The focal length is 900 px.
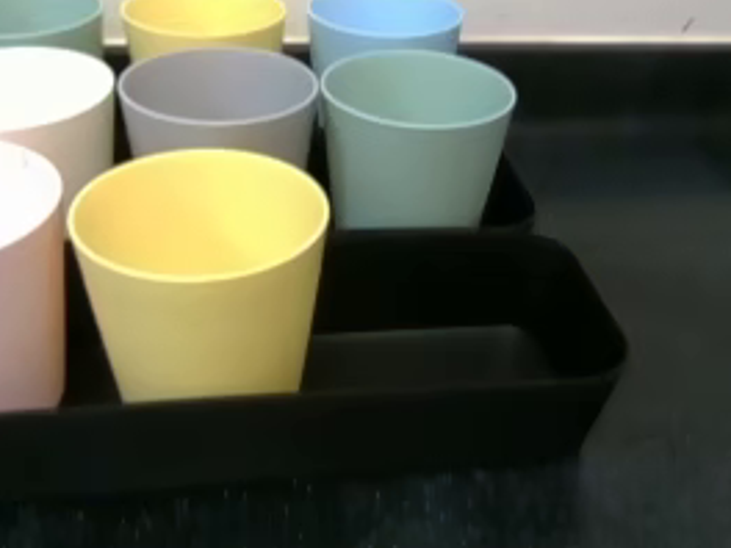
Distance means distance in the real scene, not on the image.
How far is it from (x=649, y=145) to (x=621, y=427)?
9.17 inches

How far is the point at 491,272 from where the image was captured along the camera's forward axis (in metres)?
0.344

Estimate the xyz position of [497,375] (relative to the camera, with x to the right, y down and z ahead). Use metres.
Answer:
(0.049, 0.038, 0.338)

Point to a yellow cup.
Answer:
(197, 267)

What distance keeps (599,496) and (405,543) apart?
0.067m

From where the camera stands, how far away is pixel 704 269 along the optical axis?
1.335 ft

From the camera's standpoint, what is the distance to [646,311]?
379mm

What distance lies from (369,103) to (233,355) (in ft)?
0.513

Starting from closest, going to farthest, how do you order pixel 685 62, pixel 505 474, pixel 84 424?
pixel 84 424 < pixel 505 474 < pixel 685 62

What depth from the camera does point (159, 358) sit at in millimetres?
258

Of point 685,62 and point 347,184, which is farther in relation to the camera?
point 685,62

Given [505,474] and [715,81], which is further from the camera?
[715,81]

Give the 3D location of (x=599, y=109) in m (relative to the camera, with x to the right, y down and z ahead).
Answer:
(0.134, -0.094, 0.510)

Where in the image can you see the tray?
(571, 372)

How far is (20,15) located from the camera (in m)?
0.422

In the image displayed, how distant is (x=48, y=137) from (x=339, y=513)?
0.539 ft

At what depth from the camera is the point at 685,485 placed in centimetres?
30.0

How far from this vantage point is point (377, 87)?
0.375m

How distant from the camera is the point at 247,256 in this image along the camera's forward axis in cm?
30.5
